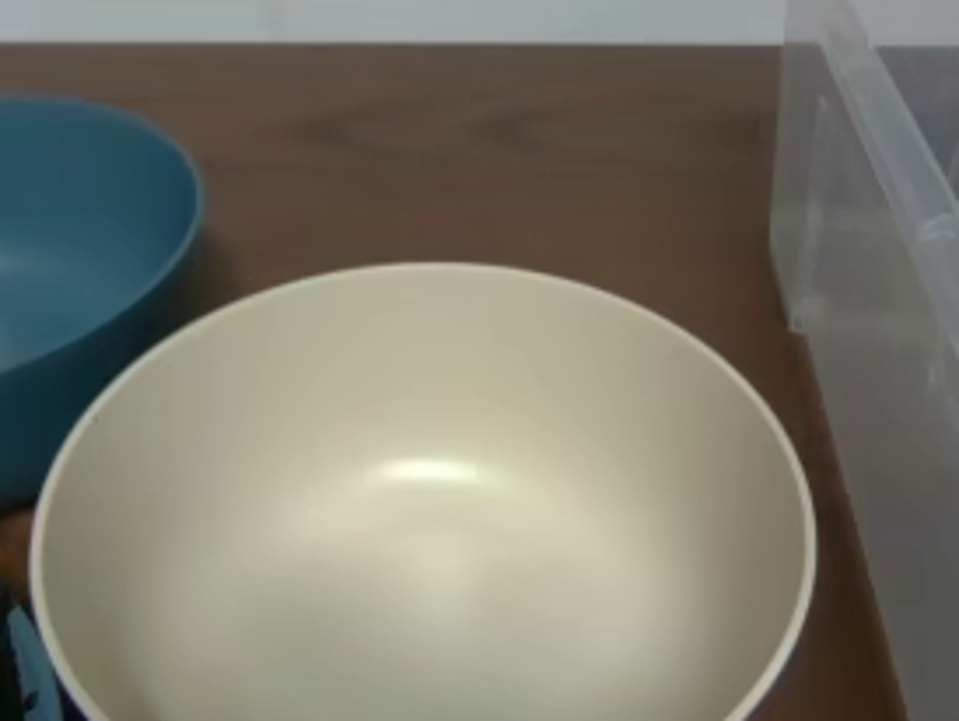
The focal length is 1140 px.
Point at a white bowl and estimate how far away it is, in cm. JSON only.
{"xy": [428, 509], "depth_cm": 32.9}
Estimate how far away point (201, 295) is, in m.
0.41
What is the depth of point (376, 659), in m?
0.29
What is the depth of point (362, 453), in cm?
33.0
